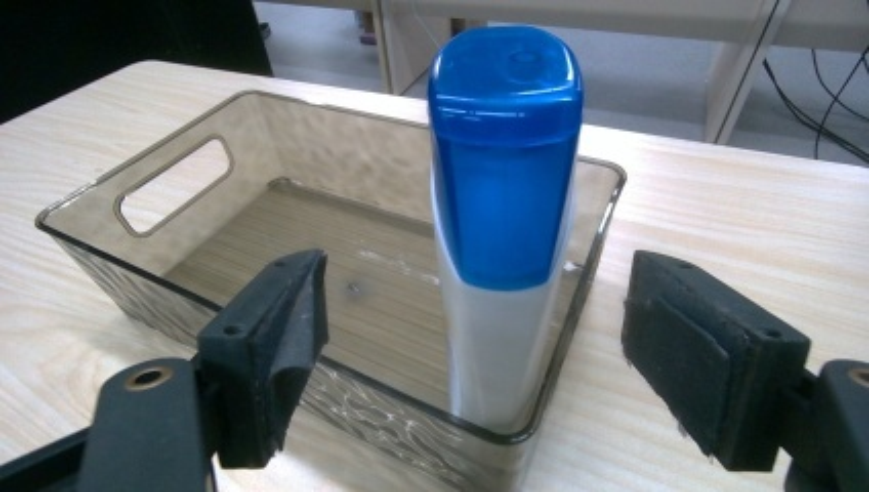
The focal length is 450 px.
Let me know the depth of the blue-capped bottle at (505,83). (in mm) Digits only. 88
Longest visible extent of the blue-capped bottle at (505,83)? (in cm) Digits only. 11.1
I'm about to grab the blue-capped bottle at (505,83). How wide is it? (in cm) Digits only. 3.0
